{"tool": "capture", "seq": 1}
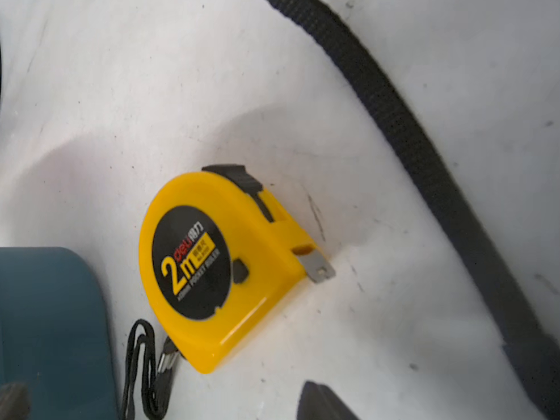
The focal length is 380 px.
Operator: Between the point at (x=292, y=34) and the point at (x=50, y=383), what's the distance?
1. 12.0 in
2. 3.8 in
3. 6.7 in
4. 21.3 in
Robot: 3
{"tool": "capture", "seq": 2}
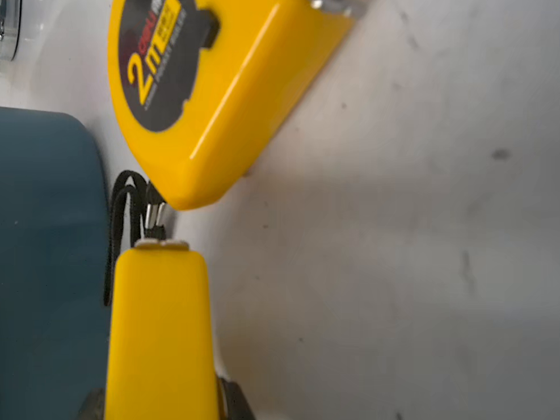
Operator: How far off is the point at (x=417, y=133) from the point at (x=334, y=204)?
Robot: 0.8 in.
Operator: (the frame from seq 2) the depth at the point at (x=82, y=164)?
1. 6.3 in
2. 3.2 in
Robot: 1
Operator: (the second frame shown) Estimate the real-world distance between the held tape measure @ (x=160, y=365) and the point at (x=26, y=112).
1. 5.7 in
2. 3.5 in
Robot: 1
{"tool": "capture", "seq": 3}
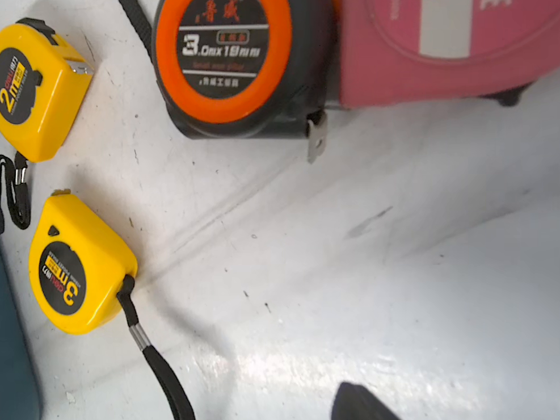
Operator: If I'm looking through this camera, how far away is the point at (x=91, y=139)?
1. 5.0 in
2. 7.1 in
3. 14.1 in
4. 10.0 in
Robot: 2
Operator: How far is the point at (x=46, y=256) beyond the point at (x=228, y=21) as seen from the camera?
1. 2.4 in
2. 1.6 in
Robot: 1
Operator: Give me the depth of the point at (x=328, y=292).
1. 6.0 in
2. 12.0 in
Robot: 1
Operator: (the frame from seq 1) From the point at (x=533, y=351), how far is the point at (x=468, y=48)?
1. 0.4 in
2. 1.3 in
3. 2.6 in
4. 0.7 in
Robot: 3
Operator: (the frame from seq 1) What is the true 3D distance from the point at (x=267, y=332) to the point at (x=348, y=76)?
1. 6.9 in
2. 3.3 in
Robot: 2
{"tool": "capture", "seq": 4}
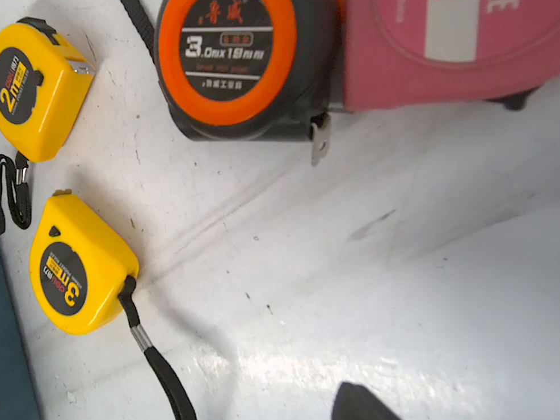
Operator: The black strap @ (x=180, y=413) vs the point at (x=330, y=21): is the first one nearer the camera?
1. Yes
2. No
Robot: 2
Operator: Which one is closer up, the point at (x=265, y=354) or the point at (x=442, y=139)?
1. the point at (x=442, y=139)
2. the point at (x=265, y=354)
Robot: 1
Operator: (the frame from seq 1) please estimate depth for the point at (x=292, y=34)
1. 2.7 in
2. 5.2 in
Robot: 2
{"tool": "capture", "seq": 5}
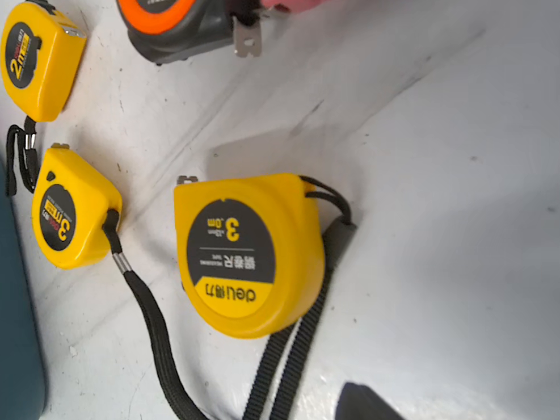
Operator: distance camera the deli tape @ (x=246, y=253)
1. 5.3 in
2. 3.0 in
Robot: 1
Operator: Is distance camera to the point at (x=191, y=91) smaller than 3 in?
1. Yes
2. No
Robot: 2
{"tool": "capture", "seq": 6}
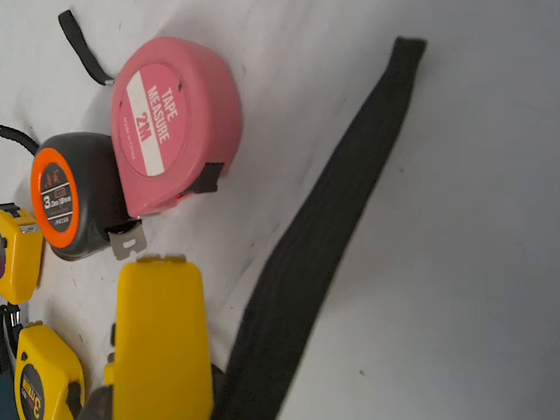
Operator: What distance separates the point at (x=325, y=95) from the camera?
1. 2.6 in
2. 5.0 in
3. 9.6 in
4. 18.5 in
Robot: 2
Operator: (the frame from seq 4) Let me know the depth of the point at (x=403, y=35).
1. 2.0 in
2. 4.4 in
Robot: 2
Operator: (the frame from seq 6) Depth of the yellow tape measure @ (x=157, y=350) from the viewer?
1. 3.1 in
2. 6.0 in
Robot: 1
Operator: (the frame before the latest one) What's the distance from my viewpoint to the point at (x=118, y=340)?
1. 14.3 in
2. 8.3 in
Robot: 2
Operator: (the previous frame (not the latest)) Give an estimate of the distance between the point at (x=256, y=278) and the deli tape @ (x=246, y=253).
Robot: 0.3 in.
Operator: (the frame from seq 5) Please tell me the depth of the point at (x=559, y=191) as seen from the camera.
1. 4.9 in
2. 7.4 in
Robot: 1
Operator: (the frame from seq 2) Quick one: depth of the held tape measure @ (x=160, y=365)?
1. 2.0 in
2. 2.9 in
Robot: 2
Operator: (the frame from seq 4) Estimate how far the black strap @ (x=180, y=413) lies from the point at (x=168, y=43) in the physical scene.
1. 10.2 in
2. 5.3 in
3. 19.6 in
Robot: 2
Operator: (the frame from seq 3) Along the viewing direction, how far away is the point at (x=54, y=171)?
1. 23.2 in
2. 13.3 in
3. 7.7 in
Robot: 3
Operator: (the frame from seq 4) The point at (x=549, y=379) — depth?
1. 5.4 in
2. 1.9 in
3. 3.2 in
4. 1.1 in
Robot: 1
